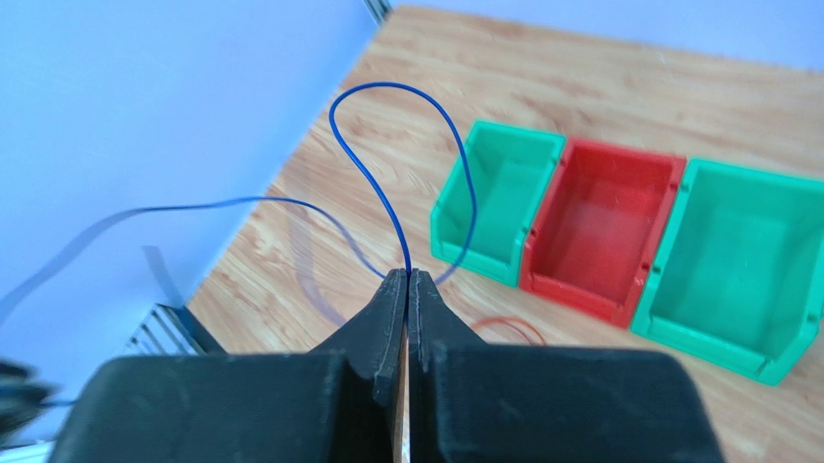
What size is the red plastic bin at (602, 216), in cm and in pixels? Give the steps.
Physical size: about 18.1 cm
Opposite edges: (570, 305), (626, 147)
Apparent size = sqrt((626 - 570)^2 + (305 - 147)^2) = 168 px
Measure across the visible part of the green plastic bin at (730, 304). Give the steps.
Physical size: about 18.8 cm
Opposite edges: (712, 362), (777, 174)
Apparent size = sqrt((777 - 712)^2 + (362 - 174)^2) = 199 px
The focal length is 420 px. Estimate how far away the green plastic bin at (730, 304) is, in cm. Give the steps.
Depth = focal length * physical size / apparent size = 420 * 18.8 / 199 = 39.7 cm
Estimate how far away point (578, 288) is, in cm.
44.4
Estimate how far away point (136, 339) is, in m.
0.758
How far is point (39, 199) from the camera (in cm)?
56.8
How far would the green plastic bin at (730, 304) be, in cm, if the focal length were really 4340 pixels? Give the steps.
Depth = focal length * physical size / apparent size = 4340 * 18.8 / 199 = 410.0 cm
